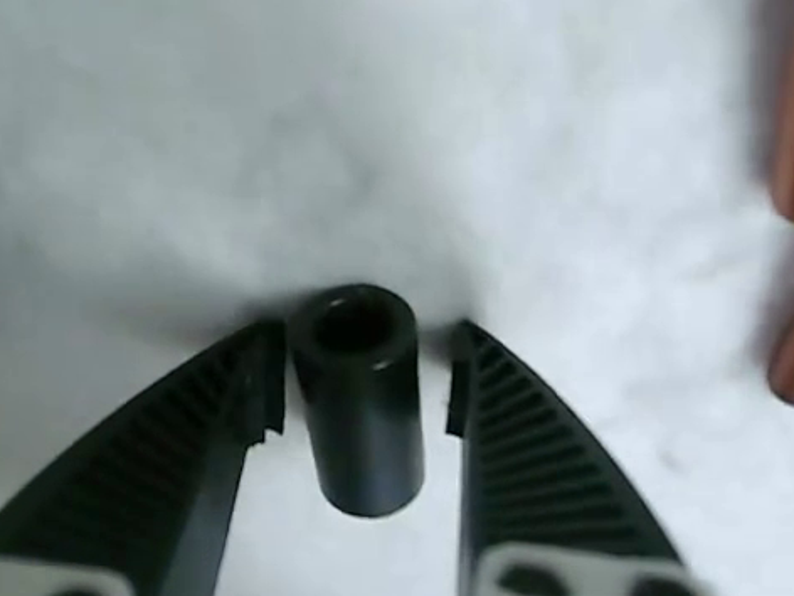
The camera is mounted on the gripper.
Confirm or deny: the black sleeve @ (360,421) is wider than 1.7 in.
No.
